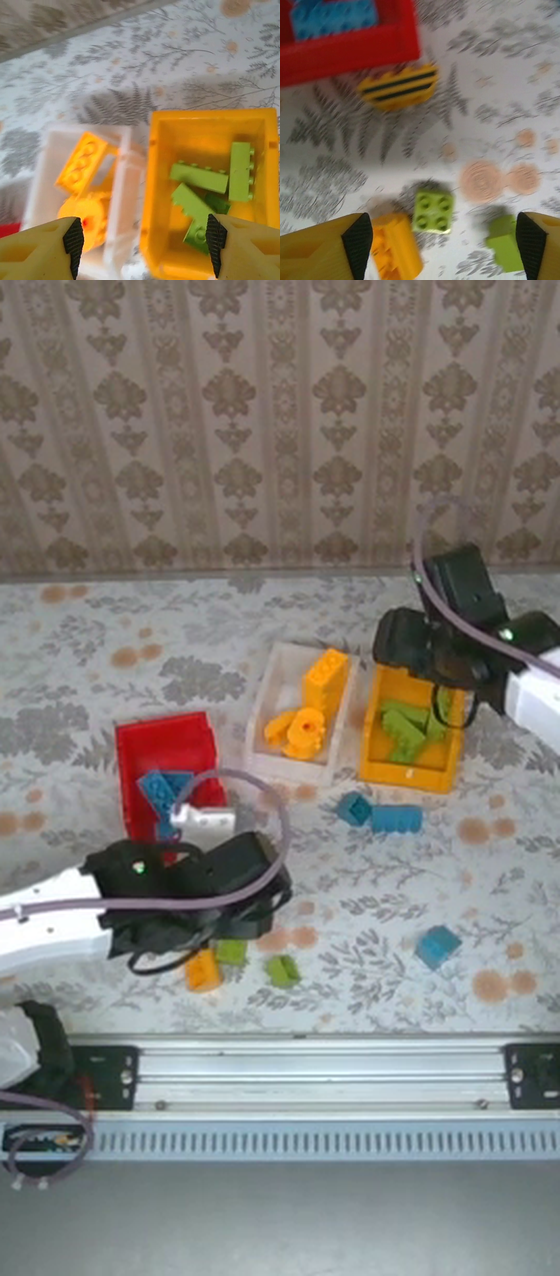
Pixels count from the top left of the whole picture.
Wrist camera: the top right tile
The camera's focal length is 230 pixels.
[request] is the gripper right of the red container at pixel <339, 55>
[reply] yes
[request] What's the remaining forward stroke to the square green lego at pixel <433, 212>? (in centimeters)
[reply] 7.0 cm
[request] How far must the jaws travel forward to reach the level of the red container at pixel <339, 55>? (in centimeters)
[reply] 10.4 cm
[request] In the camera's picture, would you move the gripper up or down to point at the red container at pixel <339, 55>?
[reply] up
